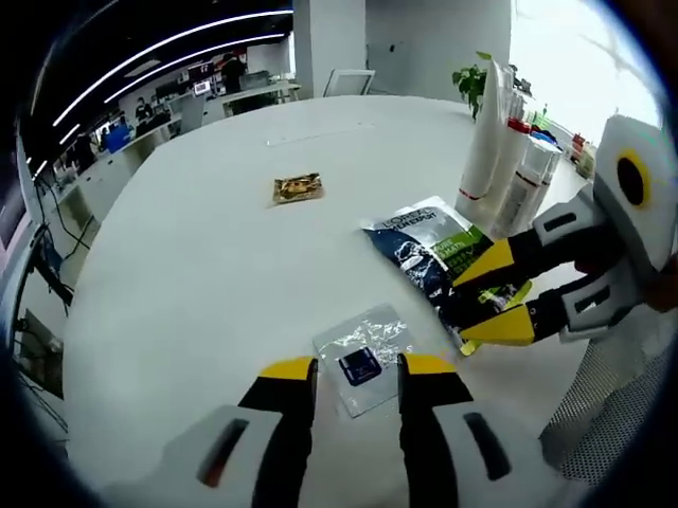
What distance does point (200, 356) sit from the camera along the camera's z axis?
13.4 cm

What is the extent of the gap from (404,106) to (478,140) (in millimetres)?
750

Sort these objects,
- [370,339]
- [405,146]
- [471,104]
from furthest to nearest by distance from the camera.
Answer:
[471,104], [405,146], [370,339]

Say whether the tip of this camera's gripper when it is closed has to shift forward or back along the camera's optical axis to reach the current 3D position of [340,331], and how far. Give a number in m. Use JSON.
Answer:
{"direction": "forward", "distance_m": 0.029}

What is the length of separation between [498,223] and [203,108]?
6.555 ft

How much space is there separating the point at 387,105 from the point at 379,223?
75.6 cm

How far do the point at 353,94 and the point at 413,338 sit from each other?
55.58 inches

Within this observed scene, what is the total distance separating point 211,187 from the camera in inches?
11.86

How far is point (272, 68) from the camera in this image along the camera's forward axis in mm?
3430

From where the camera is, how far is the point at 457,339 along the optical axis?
14.1 cm

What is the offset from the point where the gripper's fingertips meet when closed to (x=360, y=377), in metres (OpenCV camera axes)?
(0.014, 0.030, 0.006)

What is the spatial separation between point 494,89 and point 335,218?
0.694 feet

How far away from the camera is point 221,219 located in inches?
9.61

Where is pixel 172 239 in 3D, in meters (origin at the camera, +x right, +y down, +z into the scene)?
(-0.218, -0.018, 0.223)

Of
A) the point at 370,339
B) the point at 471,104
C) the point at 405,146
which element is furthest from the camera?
the point at 471,104

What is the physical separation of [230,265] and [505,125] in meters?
0.31

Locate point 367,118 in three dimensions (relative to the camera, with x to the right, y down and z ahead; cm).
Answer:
(6.7, -38.4, 54.7)

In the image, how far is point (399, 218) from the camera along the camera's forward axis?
0.758ft

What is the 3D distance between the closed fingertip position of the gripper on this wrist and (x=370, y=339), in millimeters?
34

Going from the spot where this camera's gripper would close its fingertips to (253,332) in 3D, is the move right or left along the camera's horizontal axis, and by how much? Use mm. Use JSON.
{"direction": "left", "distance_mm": 65}

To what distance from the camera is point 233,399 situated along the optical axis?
115 mm

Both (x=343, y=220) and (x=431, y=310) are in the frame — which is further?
(x=343, y=220)

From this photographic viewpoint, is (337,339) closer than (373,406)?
No

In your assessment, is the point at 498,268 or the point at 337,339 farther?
the point at 337,339

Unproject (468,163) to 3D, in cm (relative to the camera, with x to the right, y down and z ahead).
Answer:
(13.2, -9.5, 19.5)

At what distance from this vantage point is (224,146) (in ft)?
1.46

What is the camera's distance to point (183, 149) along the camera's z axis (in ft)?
1.63
